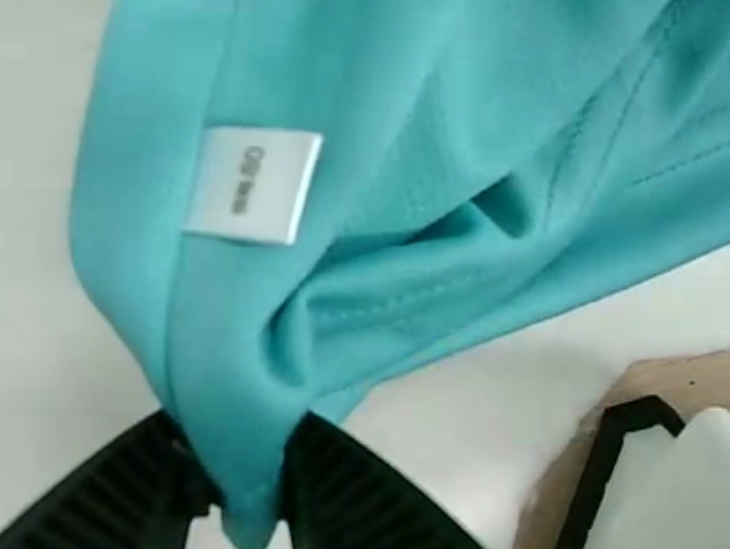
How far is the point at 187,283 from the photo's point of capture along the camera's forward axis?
132 millimetres

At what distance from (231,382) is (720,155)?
0.12m

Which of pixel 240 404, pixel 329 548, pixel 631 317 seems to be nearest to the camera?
pixel 329 548

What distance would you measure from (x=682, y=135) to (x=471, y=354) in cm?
6.9

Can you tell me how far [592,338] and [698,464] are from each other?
1.47 inches

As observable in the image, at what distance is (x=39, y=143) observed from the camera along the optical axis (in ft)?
0.62

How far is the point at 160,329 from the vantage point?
13.0 centimetres

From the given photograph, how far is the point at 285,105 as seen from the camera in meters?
0.14

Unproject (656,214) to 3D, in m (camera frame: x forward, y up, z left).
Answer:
(0.178, 0.013, -0.061)

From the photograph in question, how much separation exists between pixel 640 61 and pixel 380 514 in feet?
0.35

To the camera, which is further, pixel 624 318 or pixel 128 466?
pixel 624 318

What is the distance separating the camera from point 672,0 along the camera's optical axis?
16.2 centimetres

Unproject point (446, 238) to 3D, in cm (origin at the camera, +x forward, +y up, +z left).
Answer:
(15.6, 0.7, -1.5)

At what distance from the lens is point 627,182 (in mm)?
176

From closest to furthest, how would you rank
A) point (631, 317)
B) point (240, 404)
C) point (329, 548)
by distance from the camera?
point (329, 548), point (240, 404), point (631, 317)

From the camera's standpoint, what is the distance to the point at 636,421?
21.2 centimetres

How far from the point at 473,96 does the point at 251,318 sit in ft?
0.19

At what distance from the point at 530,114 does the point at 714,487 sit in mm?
90

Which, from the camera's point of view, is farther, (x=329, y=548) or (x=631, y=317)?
(x=631, y=317)

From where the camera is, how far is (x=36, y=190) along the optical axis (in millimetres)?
193

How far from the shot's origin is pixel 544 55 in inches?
5.94

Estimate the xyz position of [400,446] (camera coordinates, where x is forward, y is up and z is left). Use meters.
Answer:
(0.216, -0.046, -0.009)

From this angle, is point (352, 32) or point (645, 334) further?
point (645, 334)
